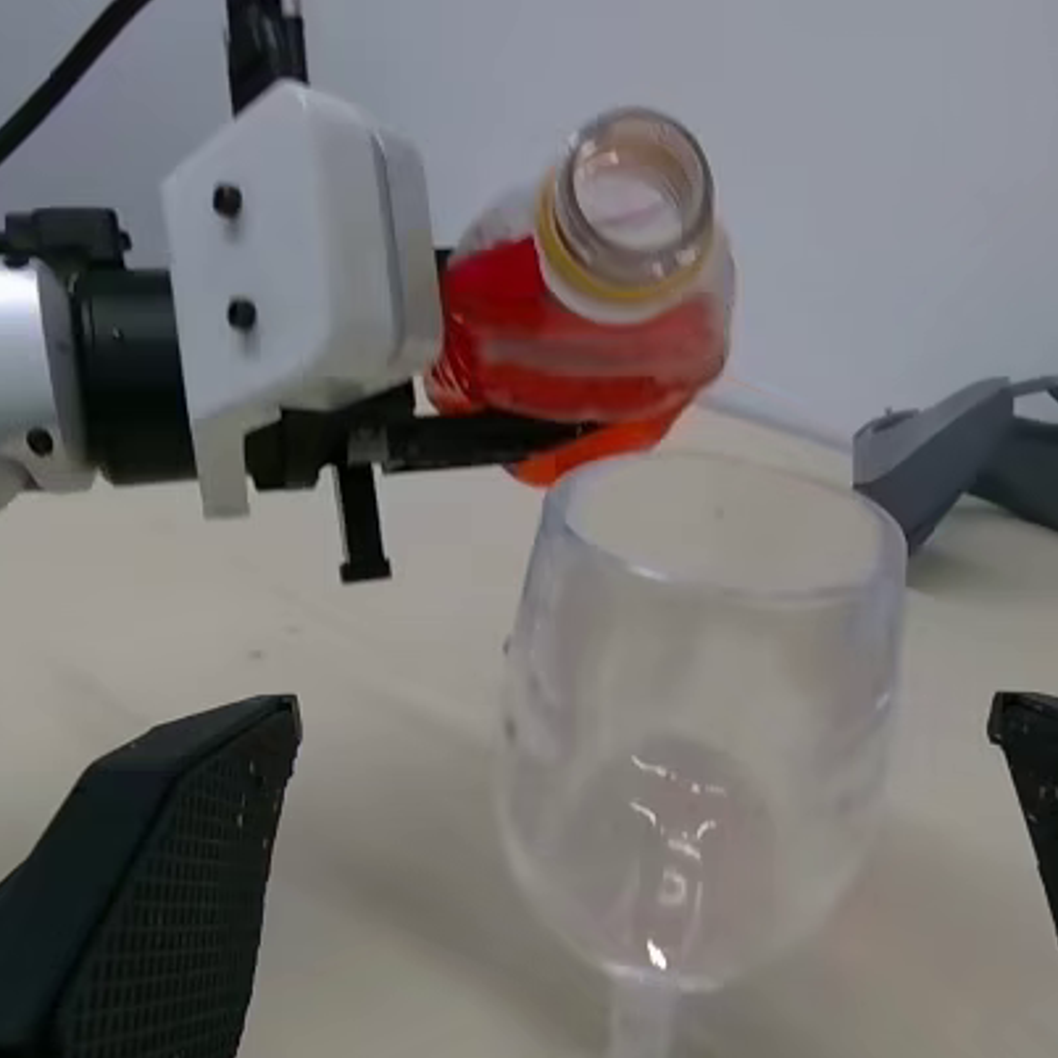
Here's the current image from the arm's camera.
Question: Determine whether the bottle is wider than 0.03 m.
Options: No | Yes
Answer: Yes

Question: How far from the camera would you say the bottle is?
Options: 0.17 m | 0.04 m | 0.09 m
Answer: 0.17 m

